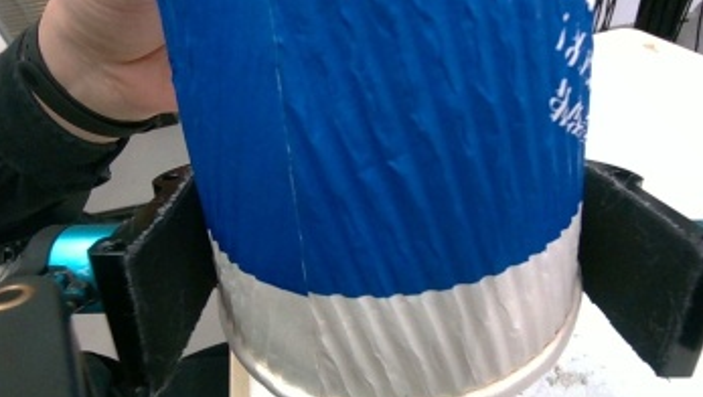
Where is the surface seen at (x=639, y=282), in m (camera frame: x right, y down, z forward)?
(0.053, 0.016, 0.080)

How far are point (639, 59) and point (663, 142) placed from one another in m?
0.20

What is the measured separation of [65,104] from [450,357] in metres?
0.21

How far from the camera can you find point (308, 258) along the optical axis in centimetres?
6.7

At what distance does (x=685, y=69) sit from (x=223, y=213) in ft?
1.98

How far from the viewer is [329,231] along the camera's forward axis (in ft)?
0.21

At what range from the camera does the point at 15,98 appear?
0.22m

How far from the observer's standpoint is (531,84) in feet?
0.20

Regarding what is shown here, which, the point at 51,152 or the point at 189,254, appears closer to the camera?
the point at 189,254

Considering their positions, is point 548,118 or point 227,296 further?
point 227,296

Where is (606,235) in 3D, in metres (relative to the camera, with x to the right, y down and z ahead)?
(0.052, 0.008, 0.088)

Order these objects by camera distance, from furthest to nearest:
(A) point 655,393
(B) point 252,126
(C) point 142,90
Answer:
1. (A) point 655,393
2. (C) point 142,90
3. (B) point 252,126

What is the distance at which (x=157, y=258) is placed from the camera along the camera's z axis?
76 mm

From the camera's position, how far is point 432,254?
6.6 cm

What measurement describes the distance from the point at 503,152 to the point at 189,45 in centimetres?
4.7

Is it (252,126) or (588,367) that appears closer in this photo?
(252,126)

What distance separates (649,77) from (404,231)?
22.02 inches

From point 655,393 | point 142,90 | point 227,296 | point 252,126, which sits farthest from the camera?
point 655,393

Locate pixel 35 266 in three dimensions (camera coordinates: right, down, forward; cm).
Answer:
(-5.8, 1.2, 8.0)

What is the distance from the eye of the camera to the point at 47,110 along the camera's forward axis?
0.22 meters

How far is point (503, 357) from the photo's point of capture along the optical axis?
7.6 centimetres

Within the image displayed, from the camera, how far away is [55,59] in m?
0.19

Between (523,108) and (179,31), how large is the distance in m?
0.05
